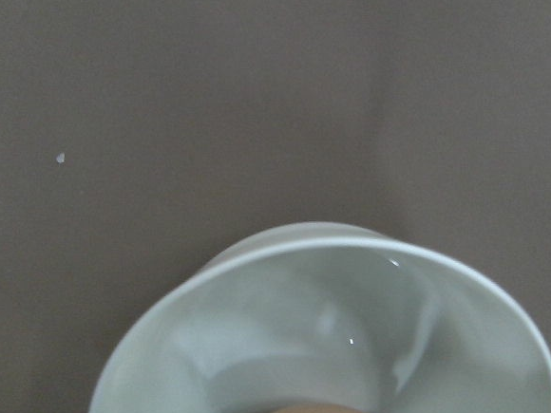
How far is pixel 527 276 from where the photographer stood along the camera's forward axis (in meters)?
0.16

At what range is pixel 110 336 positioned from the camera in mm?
159

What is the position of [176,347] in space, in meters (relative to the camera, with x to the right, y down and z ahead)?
(-0.035, 0.050, 0.156)

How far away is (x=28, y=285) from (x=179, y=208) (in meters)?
0.06

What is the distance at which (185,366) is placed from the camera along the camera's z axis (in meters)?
0.16

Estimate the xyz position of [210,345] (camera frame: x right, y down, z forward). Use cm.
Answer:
(-2.3, 4.9, 15.7)

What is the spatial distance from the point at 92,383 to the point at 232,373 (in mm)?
51

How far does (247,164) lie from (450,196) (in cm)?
7.3

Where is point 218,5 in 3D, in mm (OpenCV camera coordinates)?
(-19, -67, 148)

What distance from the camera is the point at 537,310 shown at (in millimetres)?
161

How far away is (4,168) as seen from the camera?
15.2 cm

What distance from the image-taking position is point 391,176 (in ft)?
0.51

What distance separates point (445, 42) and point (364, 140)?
0.142ft

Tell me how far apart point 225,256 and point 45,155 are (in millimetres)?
70

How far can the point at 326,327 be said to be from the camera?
0.16m

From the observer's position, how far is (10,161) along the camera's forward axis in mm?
152

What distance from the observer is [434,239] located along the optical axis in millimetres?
157

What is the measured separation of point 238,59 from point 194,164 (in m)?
0.04
